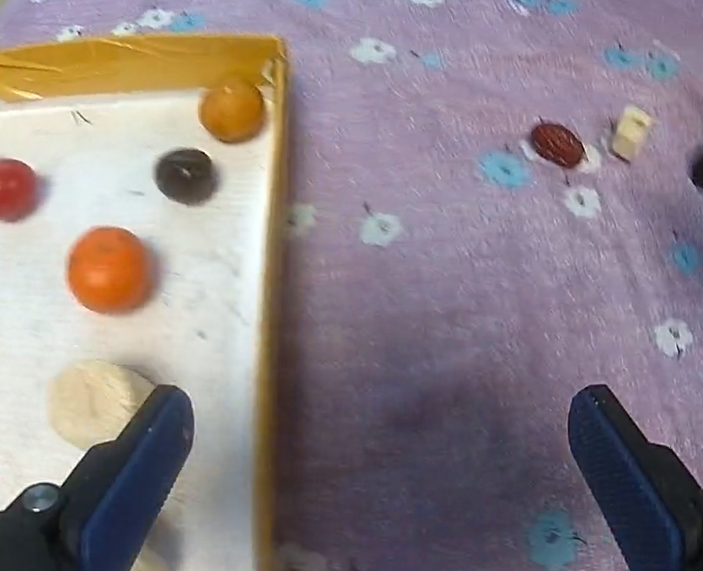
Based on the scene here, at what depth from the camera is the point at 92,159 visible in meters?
0.237

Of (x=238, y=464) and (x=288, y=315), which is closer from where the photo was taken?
(x=238, y=464)

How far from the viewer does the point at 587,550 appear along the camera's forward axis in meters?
0.160

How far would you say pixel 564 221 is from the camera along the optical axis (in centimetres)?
22.9

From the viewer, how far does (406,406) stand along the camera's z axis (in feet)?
0.622

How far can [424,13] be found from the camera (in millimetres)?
309

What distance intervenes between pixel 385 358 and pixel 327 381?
24 mm

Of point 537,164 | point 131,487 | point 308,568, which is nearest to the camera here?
point 131,487

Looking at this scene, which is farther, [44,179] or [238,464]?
[44,179]

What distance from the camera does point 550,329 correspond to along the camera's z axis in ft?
0.669

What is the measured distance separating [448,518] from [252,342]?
0.323ft

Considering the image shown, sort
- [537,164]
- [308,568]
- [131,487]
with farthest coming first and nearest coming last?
1. [537,164]
2. [308,568]
3. [131,487]

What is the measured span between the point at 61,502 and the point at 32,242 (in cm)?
18.3

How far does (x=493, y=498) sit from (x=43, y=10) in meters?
0.439

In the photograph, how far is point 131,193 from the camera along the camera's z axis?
9.02 inches

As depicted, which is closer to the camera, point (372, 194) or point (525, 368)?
point (525, 368)

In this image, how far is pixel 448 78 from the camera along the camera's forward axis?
27.0 cm

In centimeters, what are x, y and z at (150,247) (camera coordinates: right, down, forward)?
(-8.9, -1.6, 21.6)

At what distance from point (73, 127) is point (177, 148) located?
0.224 feet

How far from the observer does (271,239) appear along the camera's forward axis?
0.176 meters

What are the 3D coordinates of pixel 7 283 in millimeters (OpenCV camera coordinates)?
(-159, 2, 201)

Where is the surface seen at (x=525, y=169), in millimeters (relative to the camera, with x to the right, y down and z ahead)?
(87, -57, 244)

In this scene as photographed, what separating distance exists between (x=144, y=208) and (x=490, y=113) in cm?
18.2
